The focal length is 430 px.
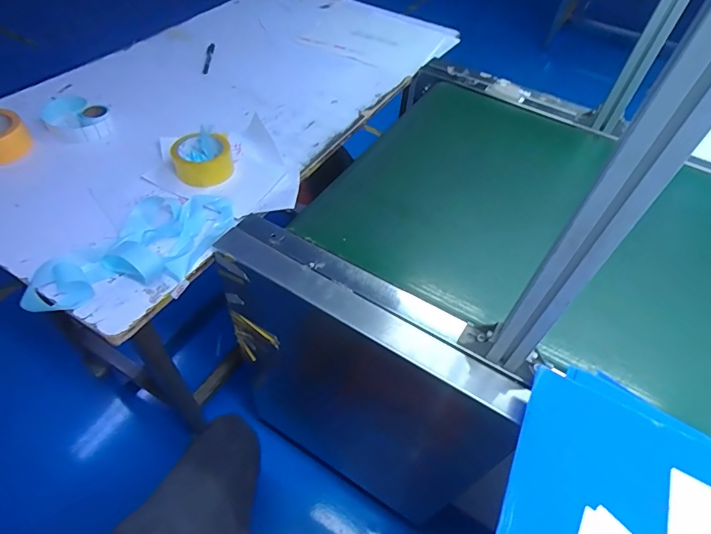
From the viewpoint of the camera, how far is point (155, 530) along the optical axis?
22.99 inches

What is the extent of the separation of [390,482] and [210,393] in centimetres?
53.0

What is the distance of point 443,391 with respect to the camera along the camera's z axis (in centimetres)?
113.6

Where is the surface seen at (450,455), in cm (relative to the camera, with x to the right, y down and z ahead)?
(24.4, 48.6, 109.6)

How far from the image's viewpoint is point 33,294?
1.834 ft

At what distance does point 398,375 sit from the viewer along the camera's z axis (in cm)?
117.1

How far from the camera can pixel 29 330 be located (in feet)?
4.572

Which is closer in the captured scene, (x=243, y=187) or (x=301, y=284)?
(x=301, y=284)

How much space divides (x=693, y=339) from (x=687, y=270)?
0.137 m

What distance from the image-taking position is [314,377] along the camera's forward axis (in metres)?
1.200

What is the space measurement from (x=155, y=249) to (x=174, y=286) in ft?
0.265

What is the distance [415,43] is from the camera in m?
1.151

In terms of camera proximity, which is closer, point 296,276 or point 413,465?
point 296,276

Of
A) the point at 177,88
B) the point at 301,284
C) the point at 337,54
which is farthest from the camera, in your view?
the point at 337,54

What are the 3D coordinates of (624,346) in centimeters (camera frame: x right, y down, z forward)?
(51.5, 15.2, 81.7)

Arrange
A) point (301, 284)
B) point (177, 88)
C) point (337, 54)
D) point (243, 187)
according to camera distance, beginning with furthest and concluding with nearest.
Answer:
point (337, 54), point (177, 88), point (243, 187), point (301, 284)

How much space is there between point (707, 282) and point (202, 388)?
45.21 inches

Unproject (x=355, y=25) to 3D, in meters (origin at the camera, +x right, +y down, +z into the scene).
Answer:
(0.001, -0.678, 1.197)

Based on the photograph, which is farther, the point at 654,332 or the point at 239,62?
the point at 239,62

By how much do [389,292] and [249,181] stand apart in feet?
1.113

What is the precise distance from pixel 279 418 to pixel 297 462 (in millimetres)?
135

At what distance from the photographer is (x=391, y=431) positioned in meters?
1.165

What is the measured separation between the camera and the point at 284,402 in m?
1.199
